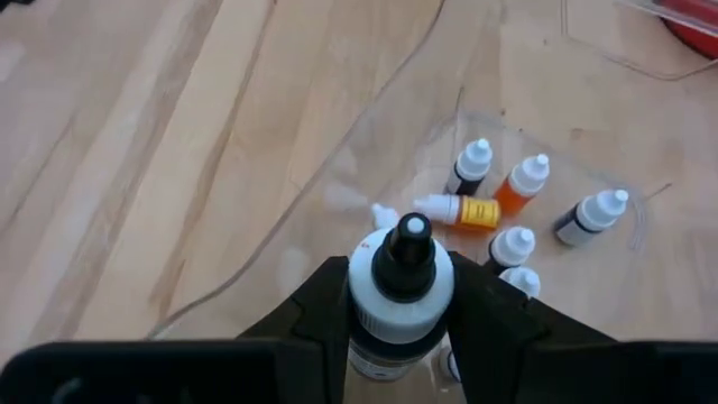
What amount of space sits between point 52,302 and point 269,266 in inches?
4.97

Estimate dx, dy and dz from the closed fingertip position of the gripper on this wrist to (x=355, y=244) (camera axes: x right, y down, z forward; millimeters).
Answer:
(-13, 6, 111)

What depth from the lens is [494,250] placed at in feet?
0.621

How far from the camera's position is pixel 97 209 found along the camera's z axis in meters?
0.232

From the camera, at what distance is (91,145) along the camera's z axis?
253 millimetres

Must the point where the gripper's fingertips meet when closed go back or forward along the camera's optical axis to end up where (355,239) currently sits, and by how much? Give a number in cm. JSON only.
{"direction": "forward", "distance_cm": 11.3}

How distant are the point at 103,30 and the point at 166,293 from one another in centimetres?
24.1

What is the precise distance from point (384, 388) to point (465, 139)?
165 mm

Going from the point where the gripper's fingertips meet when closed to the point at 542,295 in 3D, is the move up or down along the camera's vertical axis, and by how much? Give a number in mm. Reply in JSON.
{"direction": "down", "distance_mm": 34}

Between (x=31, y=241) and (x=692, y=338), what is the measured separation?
0.388m

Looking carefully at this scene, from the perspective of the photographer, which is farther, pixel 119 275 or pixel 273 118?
pixel 273 118

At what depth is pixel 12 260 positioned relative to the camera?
0.219 meters

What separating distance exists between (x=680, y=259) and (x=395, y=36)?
0.808 feet

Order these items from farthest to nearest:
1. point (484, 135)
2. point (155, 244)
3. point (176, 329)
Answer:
point (484, 135), point (155, 244), point (176, 329)

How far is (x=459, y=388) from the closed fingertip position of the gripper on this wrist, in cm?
11.6

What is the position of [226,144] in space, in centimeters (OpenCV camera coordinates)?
(-9.3, -4.1, 25.2)

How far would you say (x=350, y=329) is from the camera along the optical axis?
9.2 cm

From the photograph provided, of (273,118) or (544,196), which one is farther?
(273,118)

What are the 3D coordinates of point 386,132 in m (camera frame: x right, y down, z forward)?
(0.019, -0.049, 0.254)

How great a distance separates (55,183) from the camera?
241 mm

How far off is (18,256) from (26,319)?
1.62 inches

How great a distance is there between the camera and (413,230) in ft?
0.249

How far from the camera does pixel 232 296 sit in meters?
0.208

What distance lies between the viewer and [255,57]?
0.286 metres

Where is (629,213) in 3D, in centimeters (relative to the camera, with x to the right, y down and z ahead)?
(16.9, 0.7, 22.5)

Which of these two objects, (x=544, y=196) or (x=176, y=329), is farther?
(x=544, y=196)

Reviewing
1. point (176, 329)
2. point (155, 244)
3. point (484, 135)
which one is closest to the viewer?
point (176, 329)
